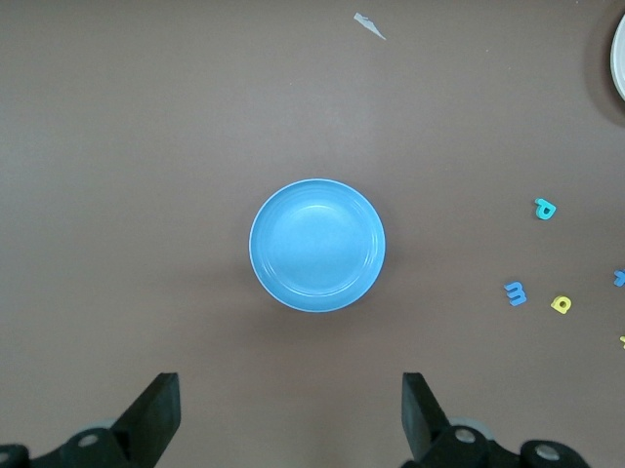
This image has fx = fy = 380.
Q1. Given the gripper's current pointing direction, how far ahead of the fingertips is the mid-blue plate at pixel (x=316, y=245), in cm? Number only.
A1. 40.8

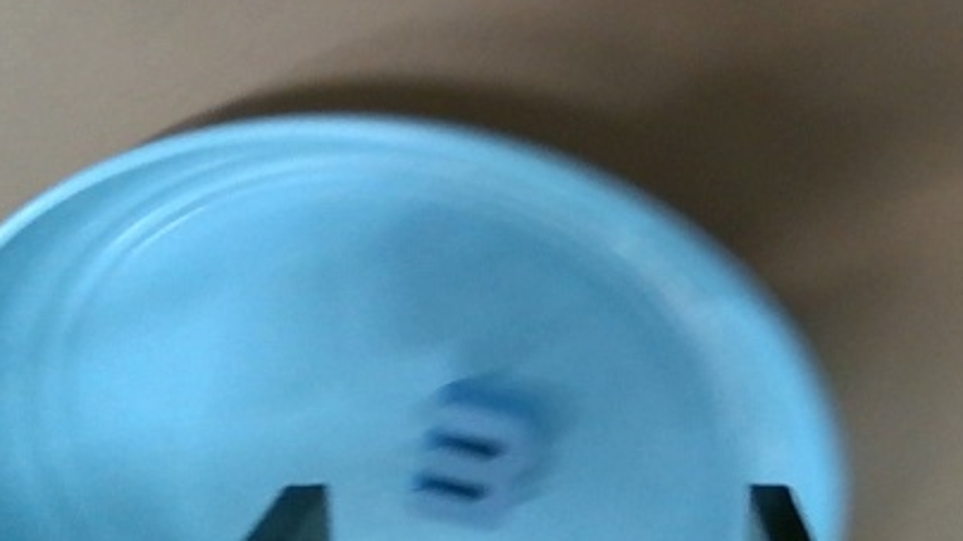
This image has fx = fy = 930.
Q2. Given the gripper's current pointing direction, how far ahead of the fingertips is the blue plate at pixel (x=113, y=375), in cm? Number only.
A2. 4.0

